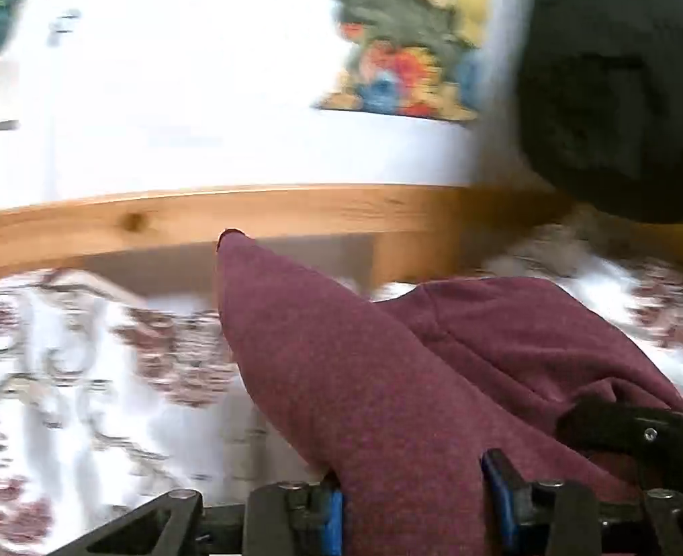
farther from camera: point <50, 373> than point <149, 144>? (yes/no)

no

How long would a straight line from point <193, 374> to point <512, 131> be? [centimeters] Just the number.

56

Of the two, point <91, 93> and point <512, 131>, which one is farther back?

point <512, 131>

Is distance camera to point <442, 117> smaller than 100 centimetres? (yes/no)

yes

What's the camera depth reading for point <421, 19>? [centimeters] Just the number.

61

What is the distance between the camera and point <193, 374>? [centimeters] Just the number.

45

